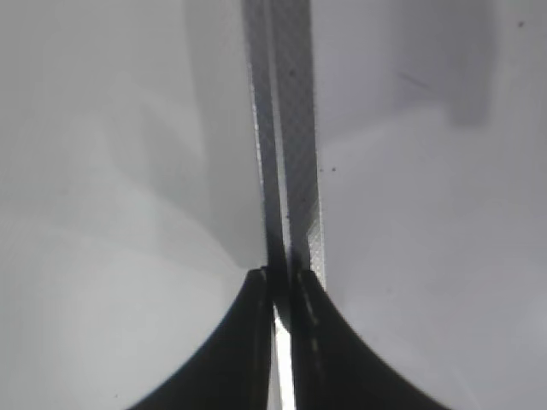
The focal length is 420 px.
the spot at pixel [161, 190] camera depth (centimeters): 15.0
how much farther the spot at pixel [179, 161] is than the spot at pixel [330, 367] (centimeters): 7.5
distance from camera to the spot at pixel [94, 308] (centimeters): 16.4
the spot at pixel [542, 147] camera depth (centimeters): 14.6
